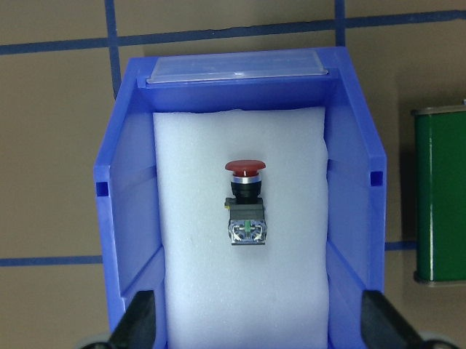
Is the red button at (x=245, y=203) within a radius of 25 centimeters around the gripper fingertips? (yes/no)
yes
